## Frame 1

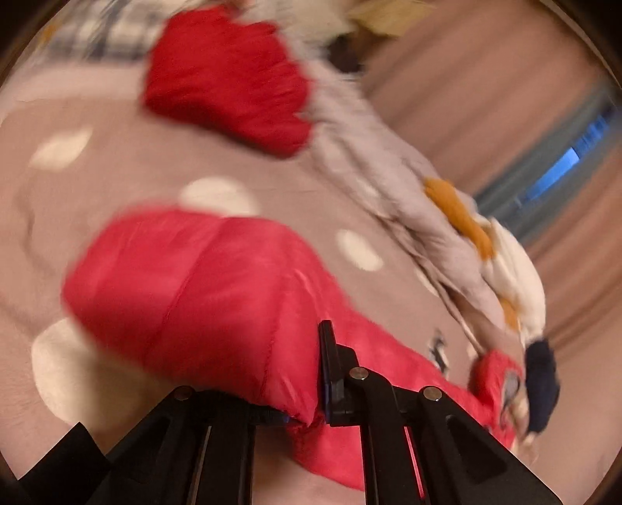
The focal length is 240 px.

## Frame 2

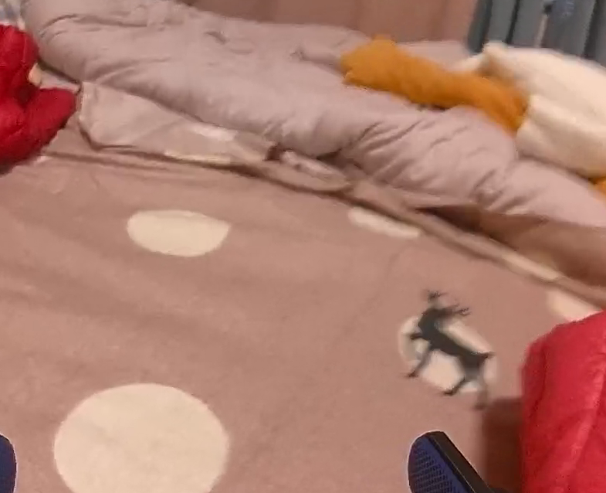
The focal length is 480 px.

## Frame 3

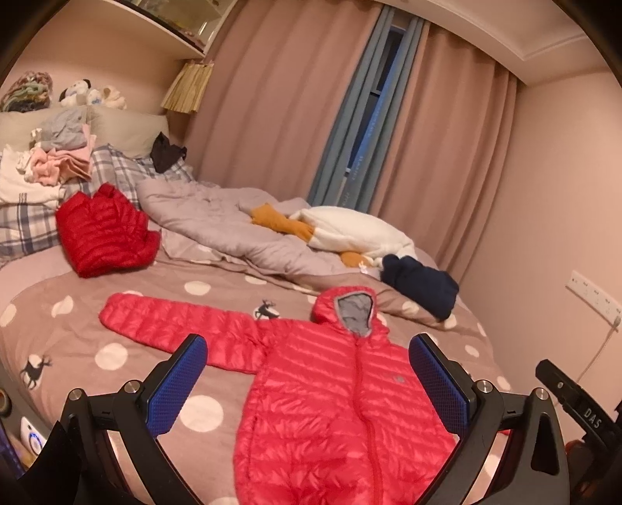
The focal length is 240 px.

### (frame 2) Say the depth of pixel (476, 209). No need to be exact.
roughly 42 cm

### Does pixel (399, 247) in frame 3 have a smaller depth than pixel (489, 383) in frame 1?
no

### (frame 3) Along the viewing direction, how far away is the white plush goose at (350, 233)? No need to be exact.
roughly 91 cm

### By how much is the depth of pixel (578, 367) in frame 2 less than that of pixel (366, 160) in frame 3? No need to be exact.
118 cm

